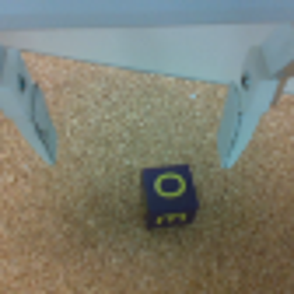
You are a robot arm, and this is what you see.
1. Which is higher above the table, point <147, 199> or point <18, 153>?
point <147, 199>
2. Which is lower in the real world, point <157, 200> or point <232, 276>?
point <232, 276>
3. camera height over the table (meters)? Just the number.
0.267
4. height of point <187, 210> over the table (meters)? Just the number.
0.029
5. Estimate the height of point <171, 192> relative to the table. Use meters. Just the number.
0.034
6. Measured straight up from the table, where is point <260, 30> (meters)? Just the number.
0.018
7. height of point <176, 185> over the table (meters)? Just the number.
0.034
